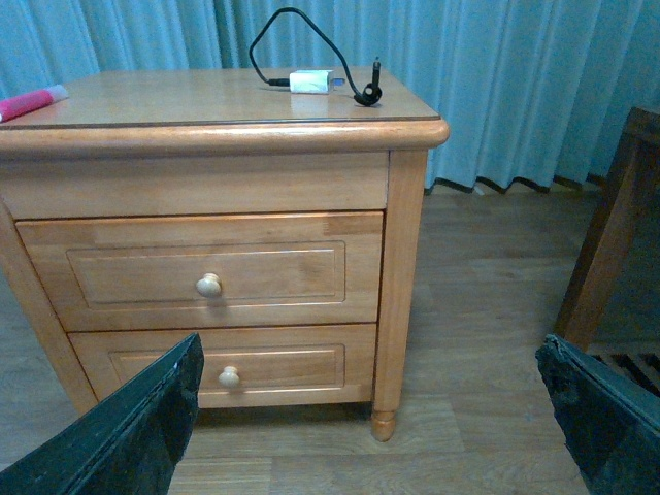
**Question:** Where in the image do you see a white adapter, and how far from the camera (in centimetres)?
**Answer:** (310, 81), 48 cm

